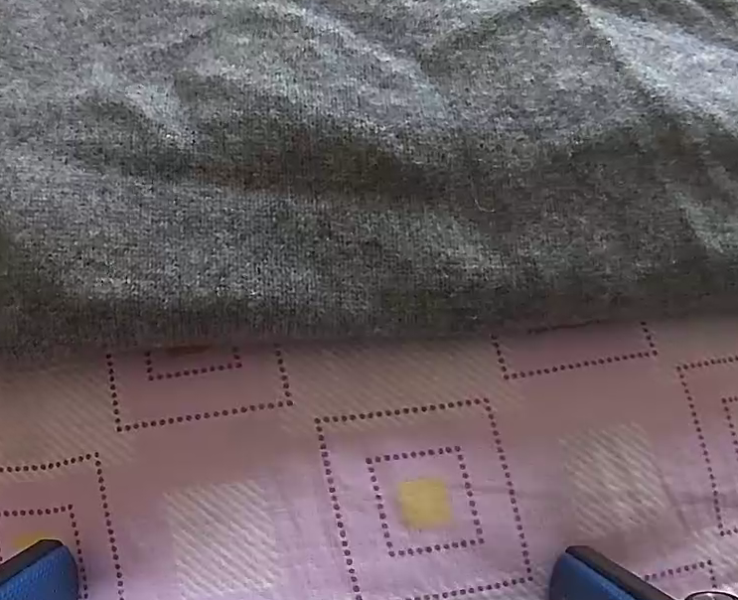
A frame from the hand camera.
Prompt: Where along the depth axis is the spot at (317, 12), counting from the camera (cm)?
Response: 18.7

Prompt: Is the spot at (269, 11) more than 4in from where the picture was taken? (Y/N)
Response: Y

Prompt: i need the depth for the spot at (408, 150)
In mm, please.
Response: 168

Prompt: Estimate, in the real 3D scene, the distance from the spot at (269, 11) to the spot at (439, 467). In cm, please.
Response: 12.5

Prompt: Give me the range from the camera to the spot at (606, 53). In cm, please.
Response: 18.0

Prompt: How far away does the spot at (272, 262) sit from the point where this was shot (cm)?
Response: 15.5

